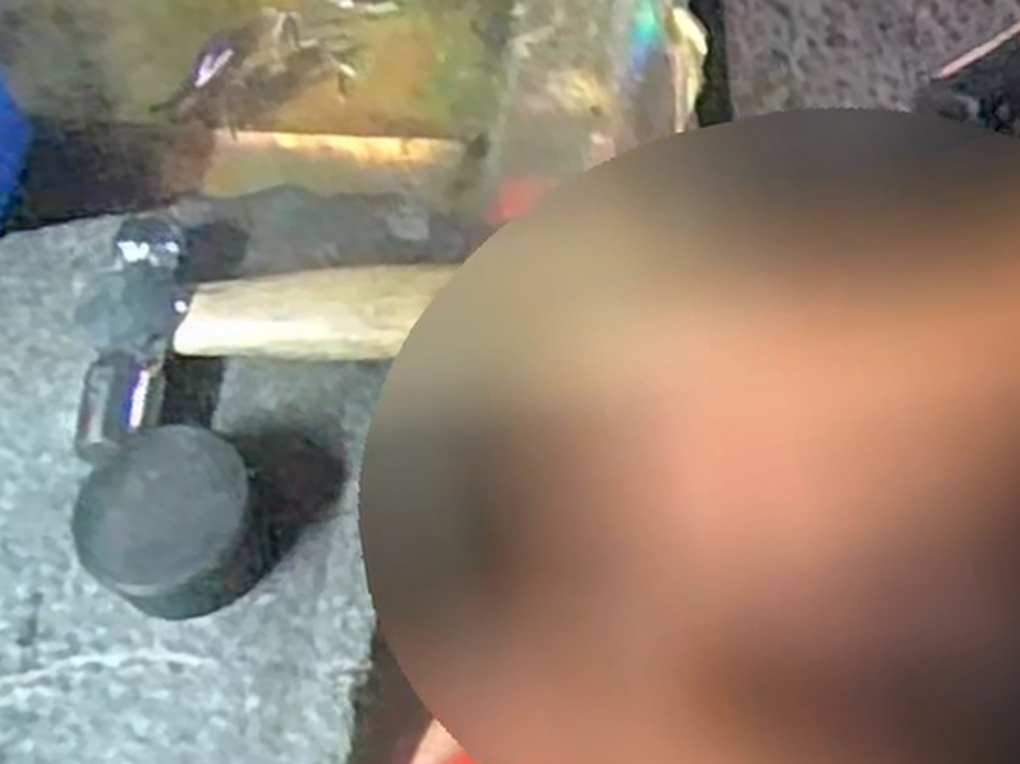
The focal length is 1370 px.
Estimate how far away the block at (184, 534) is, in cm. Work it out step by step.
Endpoints: (69, 525), (270, 526)
Actual size ≈ 4.3 cm
Apparent size = √((270 - 69)² + (526 - 525)²) = 201 px
Distance from the camera = focal length × actual size / apparent size = 1370 × 4.3 / 201 = 29.3 cm
